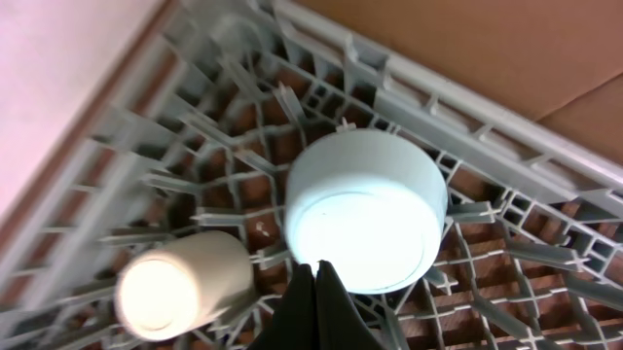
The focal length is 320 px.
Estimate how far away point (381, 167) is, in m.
0.190
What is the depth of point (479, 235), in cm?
27.6
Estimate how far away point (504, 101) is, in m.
0.276
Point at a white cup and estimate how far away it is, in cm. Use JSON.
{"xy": [366, 194], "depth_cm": 18.5}
